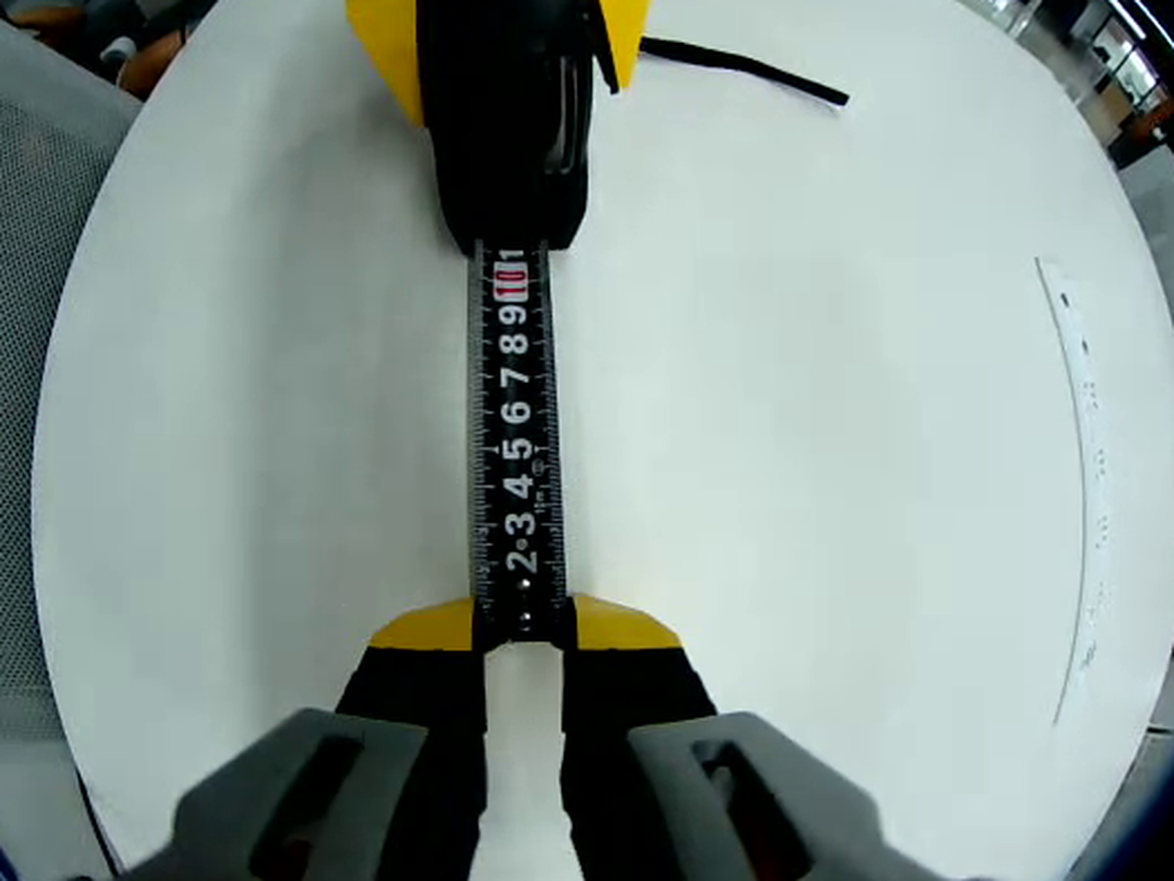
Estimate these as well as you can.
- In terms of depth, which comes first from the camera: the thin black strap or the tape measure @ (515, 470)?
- Should be the tape measure.
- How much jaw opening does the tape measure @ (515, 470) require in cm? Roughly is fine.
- Best guess: 2 cm.
